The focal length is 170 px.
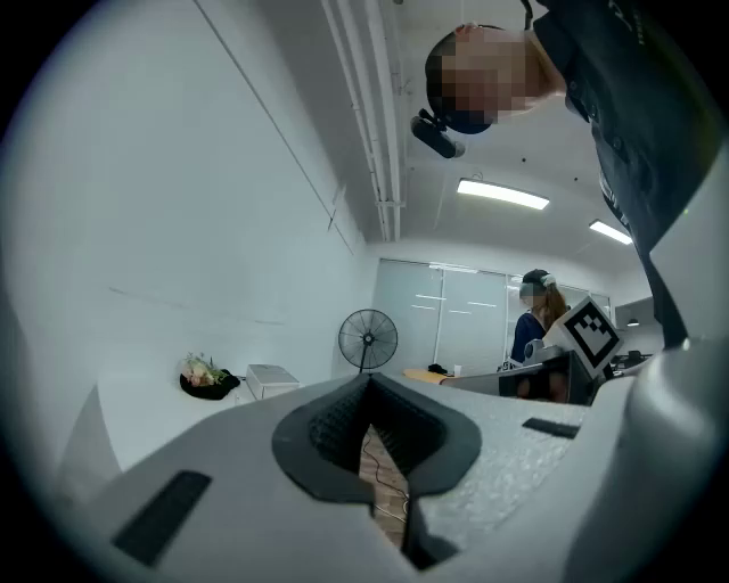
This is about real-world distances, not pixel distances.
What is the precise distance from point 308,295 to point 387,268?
169.5 cm

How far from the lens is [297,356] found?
1.404 meters

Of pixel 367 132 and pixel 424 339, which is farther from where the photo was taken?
pixel 424 339

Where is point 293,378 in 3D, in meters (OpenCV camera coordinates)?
(-0.364, 0.448, 0.783)

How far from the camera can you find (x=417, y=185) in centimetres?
266.6

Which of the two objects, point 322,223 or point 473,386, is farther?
point 322,223

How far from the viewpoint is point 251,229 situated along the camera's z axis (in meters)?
0.799

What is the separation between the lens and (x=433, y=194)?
9.026 ft

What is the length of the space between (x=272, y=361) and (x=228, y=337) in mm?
440

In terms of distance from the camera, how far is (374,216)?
3.140 metres

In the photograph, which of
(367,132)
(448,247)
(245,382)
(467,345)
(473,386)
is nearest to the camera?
(473,386)

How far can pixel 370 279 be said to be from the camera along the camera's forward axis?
2.862 metres

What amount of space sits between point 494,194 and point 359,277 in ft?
7.429

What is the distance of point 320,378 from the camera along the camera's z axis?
6.257 feet

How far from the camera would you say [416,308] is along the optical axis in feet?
8.606

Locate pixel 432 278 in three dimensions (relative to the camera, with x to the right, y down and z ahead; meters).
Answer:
(1.086, -0.196, 2.676)

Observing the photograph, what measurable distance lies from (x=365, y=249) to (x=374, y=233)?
1.165ft
